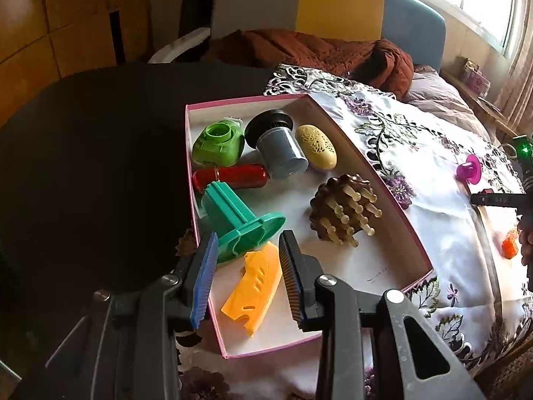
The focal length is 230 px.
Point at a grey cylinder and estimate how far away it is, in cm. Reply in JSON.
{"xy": [279, 148], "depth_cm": 22.9}
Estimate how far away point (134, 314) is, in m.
0.06
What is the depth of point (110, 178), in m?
0.24
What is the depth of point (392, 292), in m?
0.06
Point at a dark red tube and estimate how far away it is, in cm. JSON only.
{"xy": [232, 176], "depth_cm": 22.1}
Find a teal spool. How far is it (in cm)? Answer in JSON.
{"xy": [240, 221], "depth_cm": 17.2}
